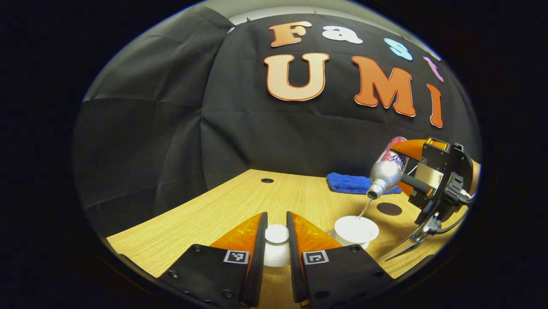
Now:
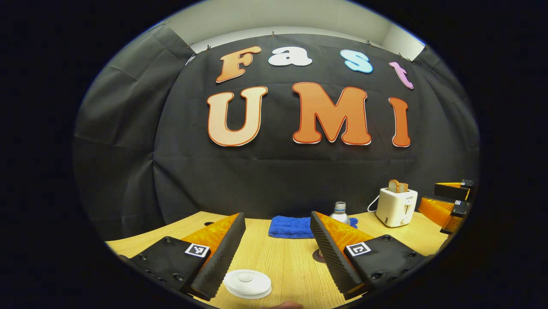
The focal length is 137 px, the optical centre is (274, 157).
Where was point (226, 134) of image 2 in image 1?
[289, 89]
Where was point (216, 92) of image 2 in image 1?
[273, 53]
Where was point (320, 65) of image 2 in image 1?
[370, 46]
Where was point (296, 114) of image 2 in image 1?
[356, 80]
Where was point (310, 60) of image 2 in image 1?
[360, 40]
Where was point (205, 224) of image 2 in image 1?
[262, 180]
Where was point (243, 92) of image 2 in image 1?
[304, 56]
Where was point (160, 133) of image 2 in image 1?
[209, 89]
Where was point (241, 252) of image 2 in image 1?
[313, 204]
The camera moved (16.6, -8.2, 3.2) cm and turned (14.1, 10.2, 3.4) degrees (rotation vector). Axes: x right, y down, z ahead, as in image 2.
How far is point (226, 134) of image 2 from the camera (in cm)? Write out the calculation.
Match in image 1: (289, 89)
Lens distortion: too large to triangulate
Depth ≈ 59.3 cm
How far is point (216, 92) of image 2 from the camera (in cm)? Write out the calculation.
Match in image 1: (273, 53)
Lens distortion: too large to triangulate
Depth ≈ 60.0 cm
